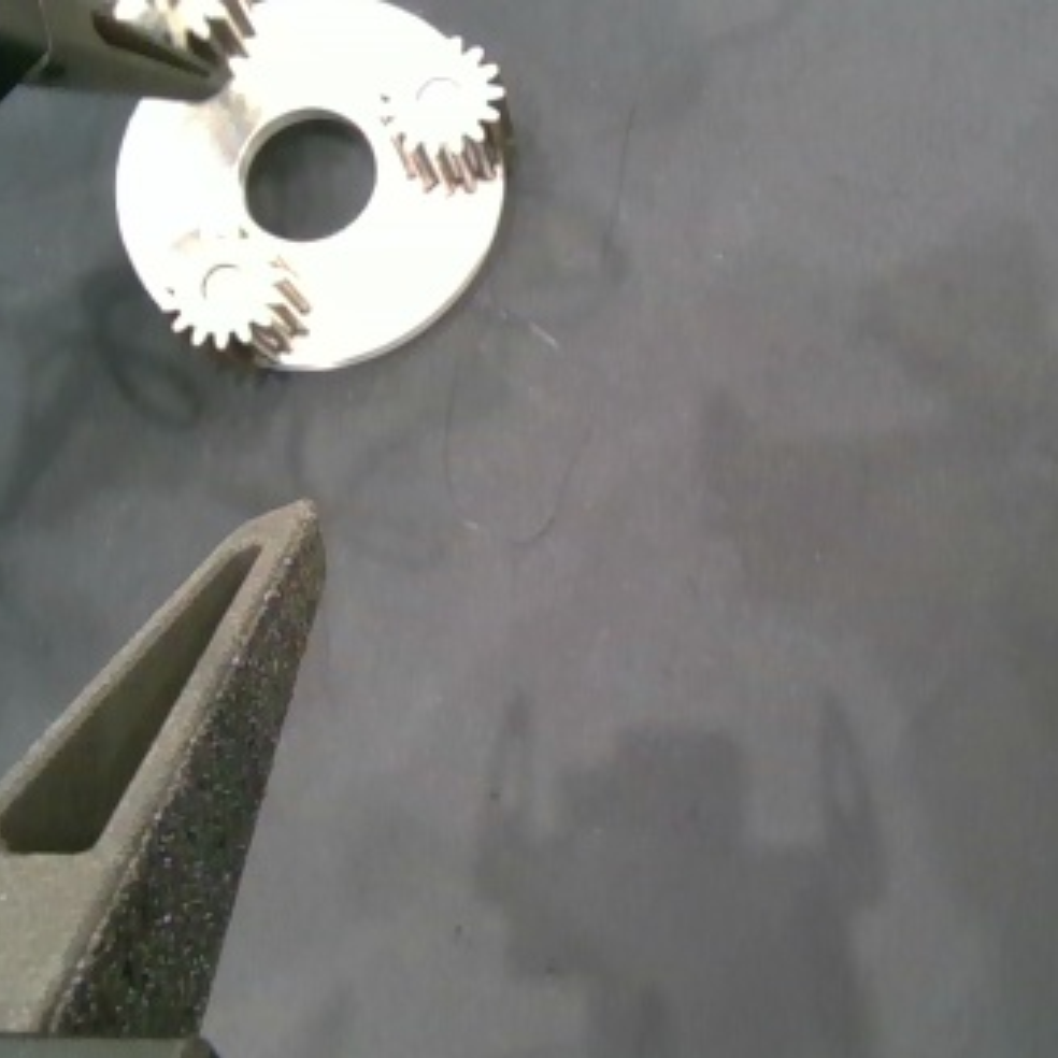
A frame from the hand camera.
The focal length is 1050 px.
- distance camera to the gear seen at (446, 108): 35.5 centimetres
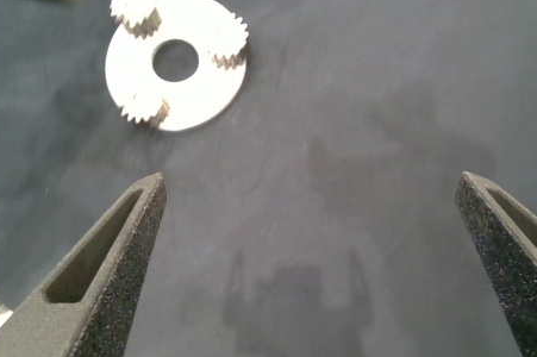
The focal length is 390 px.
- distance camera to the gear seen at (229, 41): 36.4 centimetres
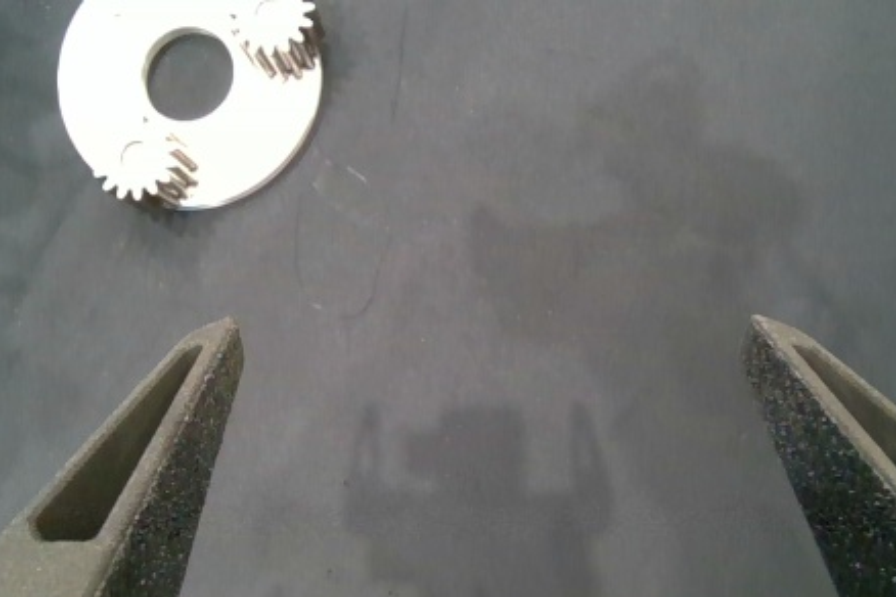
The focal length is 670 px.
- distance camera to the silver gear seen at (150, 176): 31.8 centimetres
